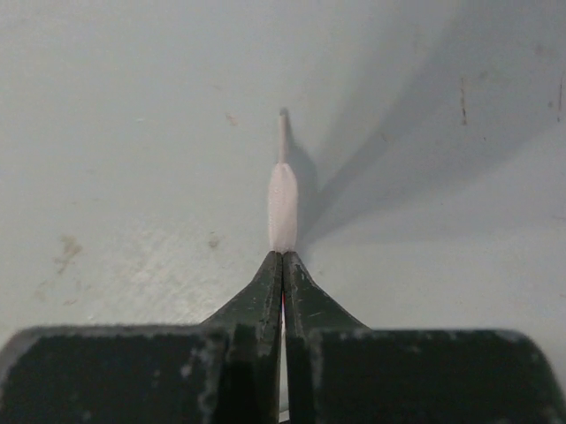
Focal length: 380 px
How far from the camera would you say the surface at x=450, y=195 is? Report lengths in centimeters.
13.7 centimeters
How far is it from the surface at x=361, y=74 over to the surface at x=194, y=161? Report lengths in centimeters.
6.9 centimeters
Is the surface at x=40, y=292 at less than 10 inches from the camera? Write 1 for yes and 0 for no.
1
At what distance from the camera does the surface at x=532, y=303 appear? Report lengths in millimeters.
149 millimeters
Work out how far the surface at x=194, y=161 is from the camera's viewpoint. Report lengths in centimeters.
14.8 centimeters
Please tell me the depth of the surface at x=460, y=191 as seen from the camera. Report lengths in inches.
5.3 inches
